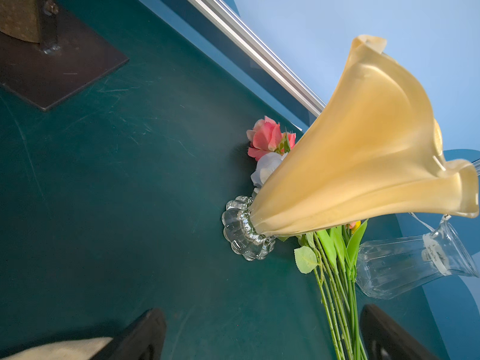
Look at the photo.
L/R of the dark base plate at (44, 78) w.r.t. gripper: Left
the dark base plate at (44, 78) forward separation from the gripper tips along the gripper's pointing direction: 6 inches
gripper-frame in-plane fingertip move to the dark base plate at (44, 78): 8 inches to the left and 4 inches up
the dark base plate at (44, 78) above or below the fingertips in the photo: Above
